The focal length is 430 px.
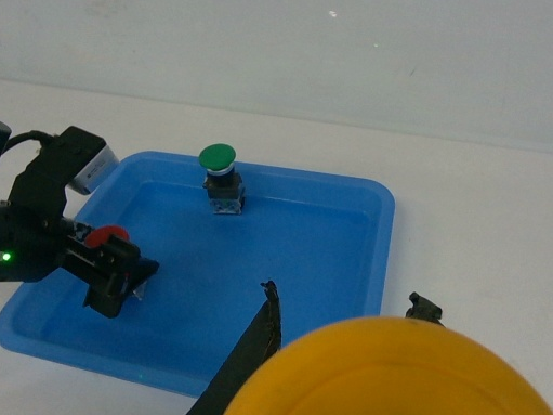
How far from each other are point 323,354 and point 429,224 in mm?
412

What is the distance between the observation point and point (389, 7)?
1.719 feet

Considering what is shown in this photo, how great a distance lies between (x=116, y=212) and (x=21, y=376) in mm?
187

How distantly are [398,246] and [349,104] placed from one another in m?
0.24

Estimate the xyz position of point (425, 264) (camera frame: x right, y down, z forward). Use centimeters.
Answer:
(14.8, 5.7, 42.0)

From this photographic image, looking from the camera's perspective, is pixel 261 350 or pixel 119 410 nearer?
pixel 261 350

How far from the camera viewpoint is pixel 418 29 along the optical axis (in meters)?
0.52

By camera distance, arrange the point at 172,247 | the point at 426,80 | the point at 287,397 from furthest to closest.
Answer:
1. the point at 426,80
2. the point at 172,247
3. the point at 287,397

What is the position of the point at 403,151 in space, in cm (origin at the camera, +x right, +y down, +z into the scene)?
(16.1, -7.2, 54.4)

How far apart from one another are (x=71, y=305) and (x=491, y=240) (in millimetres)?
423

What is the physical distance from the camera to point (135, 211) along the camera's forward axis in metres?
0.51

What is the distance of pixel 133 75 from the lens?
0.70 m

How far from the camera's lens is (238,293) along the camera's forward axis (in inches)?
16.43

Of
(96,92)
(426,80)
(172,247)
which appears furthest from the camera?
(96,92)

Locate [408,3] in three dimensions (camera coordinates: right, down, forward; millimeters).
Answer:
(159, -245, 515)

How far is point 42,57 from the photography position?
0.74 meters

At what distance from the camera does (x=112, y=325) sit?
406mm

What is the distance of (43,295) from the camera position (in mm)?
418

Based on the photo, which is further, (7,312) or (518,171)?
(518,171)

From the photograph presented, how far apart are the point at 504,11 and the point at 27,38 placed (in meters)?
0.72

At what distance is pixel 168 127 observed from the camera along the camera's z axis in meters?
0.62

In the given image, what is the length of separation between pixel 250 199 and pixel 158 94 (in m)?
0.30
